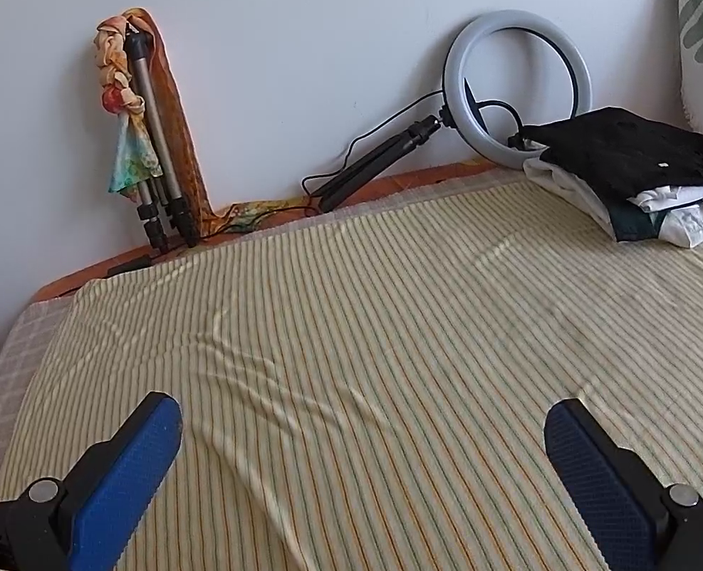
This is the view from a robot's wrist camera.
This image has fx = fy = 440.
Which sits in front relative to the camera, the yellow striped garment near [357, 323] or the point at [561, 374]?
The point at [561, 374] is the nearer one.
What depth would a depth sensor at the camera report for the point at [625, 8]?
The depth is 56.9 cm.
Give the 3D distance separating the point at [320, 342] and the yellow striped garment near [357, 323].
Somewhere around 3.7 cm.
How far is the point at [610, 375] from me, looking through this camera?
It's roughly 28.5 cm from the lens.
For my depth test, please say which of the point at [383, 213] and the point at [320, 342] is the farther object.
That's the point at [383, 213].
